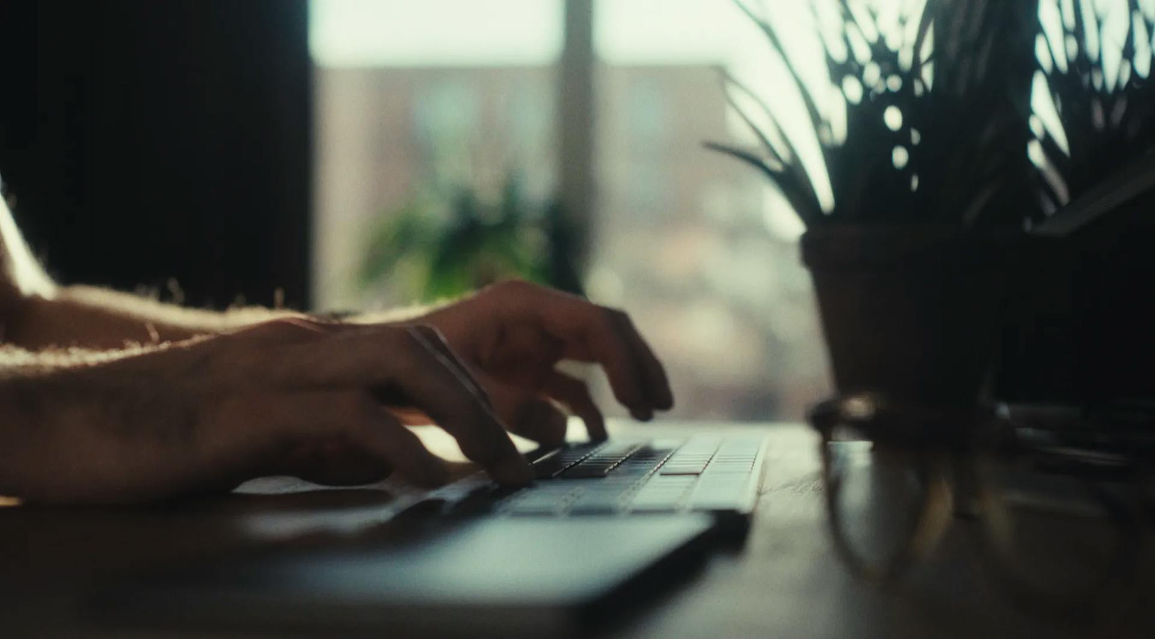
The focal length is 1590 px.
(1) Is the width of the terracotta pot above 6.2 cm? (Y/N)
Solution: Y
